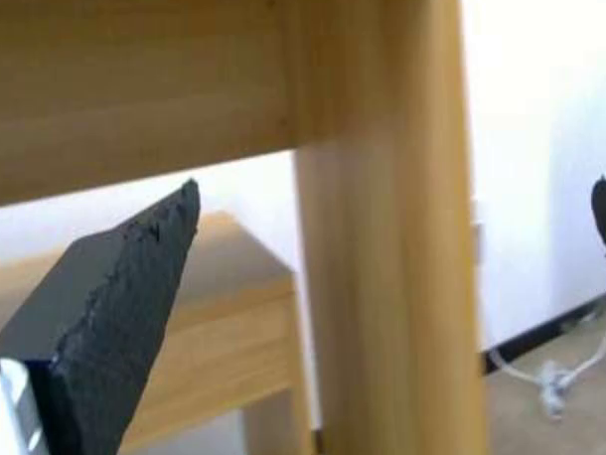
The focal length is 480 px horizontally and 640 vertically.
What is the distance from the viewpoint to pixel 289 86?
696mm

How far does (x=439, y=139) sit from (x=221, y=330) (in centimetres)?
25.1

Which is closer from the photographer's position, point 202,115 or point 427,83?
point 427,83

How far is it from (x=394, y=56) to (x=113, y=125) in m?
0.394

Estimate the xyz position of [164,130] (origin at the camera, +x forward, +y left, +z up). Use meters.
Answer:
(0.660, 0.181, 0.098)

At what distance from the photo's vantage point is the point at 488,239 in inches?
51.06

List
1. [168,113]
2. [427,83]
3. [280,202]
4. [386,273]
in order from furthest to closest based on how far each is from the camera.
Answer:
[280,202] → [168,113] → [386,273] → [427,83]

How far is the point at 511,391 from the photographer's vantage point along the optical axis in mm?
1235

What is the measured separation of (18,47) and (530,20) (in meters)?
1.212

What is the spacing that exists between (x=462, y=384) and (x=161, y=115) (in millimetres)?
462

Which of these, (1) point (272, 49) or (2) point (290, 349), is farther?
(1) point (272, 49)

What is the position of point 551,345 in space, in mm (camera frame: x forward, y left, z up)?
(1375, -746, -265)

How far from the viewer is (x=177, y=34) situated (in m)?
0.651

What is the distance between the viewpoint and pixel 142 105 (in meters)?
0.648

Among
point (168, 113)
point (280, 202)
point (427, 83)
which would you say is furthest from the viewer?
point (280, 202)

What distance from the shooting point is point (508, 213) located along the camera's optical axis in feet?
4.299

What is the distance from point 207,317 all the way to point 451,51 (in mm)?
289

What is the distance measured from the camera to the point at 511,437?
1089 millimetres

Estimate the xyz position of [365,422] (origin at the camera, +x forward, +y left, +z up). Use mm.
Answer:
(613, -80, -185)

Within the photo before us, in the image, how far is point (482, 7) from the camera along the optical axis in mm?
1210

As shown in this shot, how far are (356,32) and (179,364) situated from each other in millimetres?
292

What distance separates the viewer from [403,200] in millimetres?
430

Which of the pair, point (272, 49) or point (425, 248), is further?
point (272, 49)
